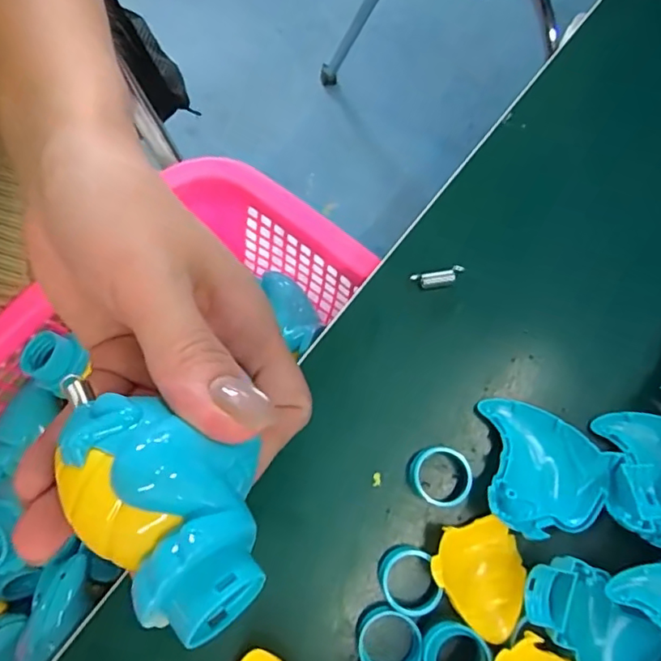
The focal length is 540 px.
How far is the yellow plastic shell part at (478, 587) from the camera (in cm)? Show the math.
Opposite edges: (491, 514), (491, 644)
Real span ≈ 5.3 cm
Apparent span = 644 − 514 = 130 px
Distance = focal length × real span / apparent span = 540 × 5.3 / 130 = 22.0 cm
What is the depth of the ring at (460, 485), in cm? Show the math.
Opposite edges: (407, 476), (473, 476)
Real span ≈ 2.9 cm
Apparent span = 473 − 407 = 66 px
Distance = focal length × real span / apparent span = 540 × 2.9 / 66 = 23.7 cm
